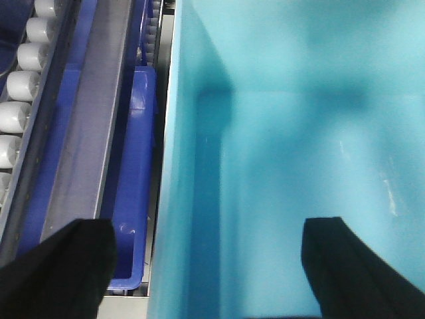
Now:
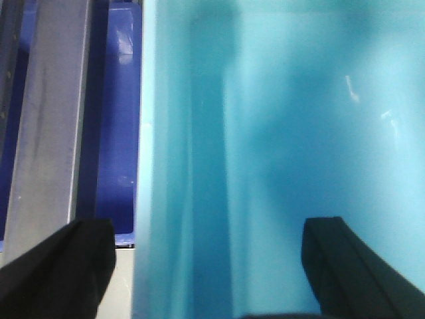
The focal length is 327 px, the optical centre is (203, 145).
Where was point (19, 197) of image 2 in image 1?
[51, 227]
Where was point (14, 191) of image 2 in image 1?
[47, 222]
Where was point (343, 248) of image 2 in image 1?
on the gripper
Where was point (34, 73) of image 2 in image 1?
[72, 127]
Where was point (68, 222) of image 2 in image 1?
hidden
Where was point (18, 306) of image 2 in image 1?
on the gripper
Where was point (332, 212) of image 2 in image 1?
hidden
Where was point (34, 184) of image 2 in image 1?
[64, 218]
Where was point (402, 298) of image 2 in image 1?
on the gripper
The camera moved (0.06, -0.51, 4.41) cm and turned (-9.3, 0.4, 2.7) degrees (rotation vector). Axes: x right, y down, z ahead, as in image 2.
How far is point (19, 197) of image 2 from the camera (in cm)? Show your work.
Same point in image 1: (51, 227)
Lens distortion: small
Corrected for the turn = (51, 227) rotated by (9.3, -0.4, -2.7) degrees = (55, 179)
Disparity in x = 55 − 19 = 36 px
Pixels from centre = 55 − 203 = -148 px
Depth = (focal length × move right − pixels from centre × move ahead) ÷ disparity = (327 × 0.06 − (-148) × 4.41) ÷ 36 = (19.62 − (-652.68)) ÷ 36 = 672.3 ÷ 36 = 18.7 cm
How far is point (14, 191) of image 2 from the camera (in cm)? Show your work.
Same point in image 1: (47, 222)
Lens distortion: small
Corrected for the turn = (47, 222) rotated by (9.3, -0.4, -2.7) degrees = (51, 175)
Disparity in x = 51 − 14 = 37 px
Pixels from centre = 51 − 203 = -152 px
Depth = (focal length × move right − pixels from centre × move ahead) ÷ disparity = (327 × 0.06 − (-152) × 4.41) ÷ 37 = (19.62 − (-670.32)) ÷ 37 = 689.94 ÷ 37 = 18.6 cm
